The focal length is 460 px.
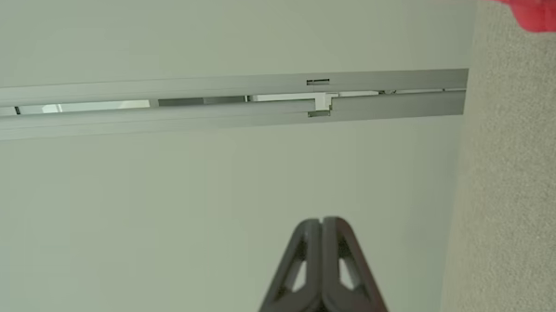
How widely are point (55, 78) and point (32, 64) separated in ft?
0.106

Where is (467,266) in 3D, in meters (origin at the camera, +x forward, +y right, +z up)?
(0.307, 0.132, -0.077)

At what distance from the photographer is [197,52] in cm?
61.9

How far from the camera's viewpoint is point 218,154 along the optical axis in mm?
676

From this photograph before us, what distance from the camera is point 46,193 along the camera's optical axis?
2.275 ft

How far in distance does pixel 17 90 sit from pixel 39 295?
35.1 cm

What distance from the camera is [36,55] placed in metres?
0.621

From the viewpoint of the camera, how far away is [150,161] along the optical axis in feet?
2.208

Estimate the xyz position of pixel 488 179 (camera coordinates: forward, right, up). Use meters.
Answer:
(0.267, 0.126, -0.014)

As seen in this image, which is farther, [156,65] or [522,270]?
[156,65]

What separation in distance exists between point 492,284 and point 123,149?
21.26 inches

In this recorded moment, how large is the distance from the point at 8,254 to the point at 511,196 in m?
0.754

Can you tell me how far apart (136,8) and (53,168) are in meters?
0.262

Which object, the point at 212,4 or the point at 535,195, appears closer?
the point at 535,195

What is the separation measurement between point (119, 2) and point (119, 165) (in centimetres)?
22.3

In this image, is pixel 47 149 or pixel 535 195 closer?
pixel 535 195

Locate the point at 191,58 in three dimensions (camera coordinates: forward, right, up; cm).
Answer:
(62.2, -11.1, 12.8)

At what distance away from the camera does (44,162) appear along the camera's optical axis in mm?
675

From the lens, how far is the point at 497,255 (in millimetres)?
258

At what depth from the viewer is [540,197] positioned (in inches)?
8.21

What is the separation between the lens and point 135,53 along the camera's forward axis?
620 mm
